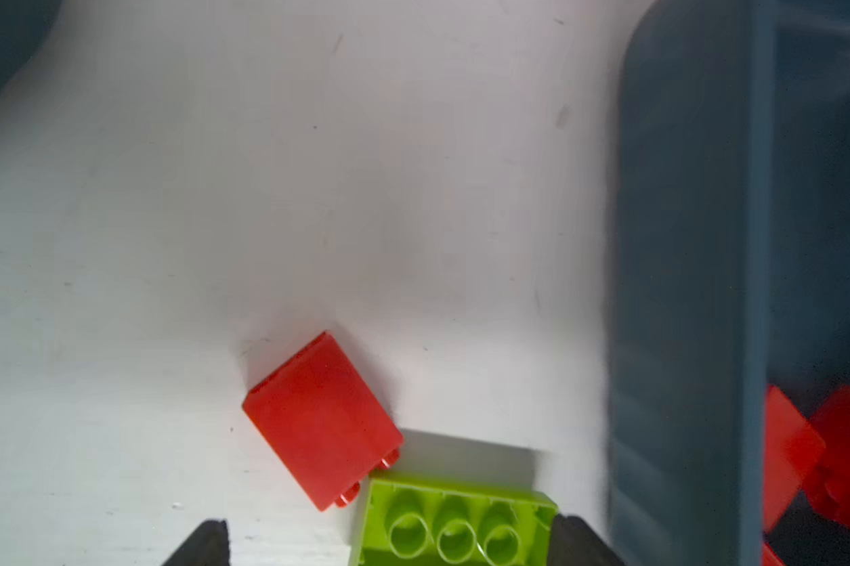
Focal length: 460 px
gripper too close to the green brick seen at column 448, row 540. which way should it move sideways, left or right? left
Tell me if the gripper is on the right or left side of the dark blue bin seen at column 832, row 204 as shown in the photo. left
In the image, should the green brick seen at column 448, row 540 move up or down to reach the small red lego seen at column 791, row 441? up
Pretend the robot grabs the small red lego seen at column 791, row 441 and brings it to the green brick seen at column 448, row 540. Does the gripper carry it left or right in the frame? left
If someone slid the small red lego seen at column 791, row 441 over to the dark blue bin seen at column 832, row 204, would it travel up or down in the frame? up
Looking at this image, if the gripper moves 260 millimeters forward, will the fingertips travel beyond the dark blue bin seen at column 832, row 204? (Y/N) Y
